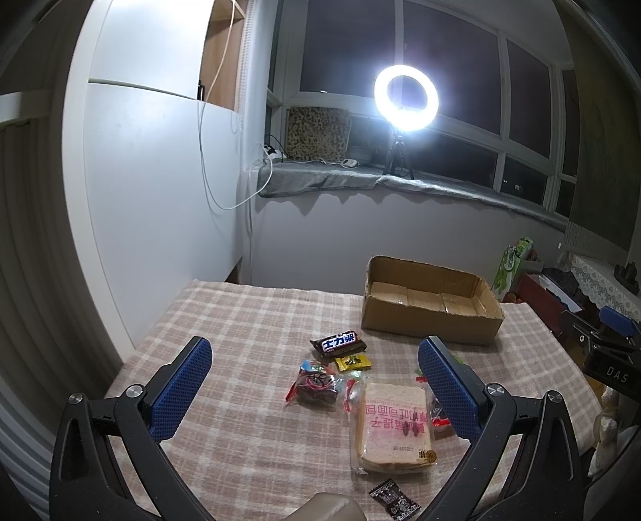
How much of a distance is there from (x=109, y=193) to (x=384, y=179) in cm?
75.4

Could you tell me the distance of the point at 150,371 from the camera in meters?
0.265

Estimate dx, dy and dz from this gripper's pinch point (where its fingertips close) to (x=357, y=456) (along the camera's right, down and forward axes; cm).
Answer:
(3.9, 14.1, 4.7)

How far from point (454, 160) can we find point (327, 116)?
0.902 metres

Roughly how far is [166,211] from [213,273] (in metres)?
0.286

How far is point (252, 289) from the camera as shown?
476 mm

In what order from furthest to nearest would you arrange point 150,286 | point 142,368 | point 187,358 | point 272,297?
point 272,297 > point 150,286 > point 142,368 > point 187,358

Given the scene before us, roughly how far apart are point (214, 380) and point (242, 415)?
0.217 feet

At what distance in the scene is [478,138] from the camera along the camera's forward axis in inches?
50.30

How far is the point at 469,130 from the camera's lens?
1266mm

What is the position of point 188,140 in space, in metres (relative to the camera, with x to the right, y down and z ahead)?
(-0.264, -0.260, 0.412)

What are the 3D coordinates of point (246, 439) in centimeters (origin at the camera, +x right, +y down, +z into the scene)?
(-7.4, 18.5, 21.1)

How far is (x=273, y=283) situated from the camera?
95.3 centimetres

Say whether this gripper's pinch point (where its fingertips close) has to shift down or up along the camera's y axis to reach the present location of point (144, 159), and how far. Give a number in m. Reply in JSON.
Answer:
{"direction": "up", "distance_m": 0.205}

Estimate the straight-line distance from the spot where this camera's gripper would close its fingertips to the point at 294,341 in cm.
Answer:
24.8

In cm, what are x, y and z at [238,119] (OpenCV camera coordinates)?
(-24.7, -46.8, 65.7)

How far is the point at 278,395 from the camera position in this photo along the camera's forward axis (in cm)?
27.3

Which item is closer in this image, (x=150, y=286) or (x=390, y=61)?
(x=150, y=286)

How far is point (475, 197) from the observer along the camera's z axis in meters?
0.767

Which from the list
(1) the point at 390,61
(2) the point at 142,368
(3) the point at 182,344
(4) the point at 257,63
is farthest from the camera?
(1) the point at 390,61

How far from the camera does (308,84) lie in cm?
121.1

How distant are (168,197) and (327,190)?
529 mm

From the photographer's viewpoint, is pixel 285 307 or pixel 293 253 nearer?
pixel 285 307

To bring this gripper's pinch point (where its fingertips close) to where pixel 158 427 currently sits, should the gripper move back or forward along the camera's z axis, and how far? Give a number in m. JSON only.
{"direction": "back", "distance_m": 0.075}

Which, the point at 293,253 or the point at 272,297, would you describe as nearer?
the point at 272,297

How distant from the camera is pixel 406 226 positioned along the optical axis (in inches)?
32.85

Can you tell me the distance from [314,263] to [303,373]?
0.643 m
